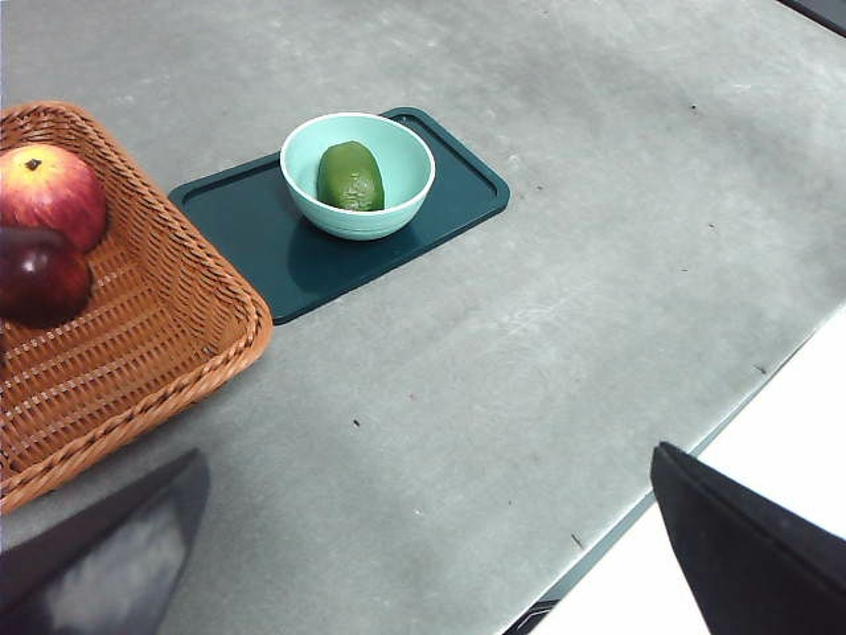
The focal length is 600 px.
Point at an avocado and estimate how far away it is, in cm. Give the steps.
Pixel: (348, 172)
Edge pixels: (317, 175), (380, 175)
Size in the image = 380 - 317 = 63 px
Actual size ≈ 5.0 cm
Distance = focal length * actual size / size in the image = 600 * 5.0 / 63 = 47.6 cm
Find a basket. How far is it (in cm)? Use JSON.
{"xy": [172, 323], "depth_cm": 41.9}
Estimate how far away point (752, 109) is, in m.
0.705
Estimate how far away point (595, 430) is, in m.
0.423
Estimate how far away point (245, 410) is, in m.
0.398
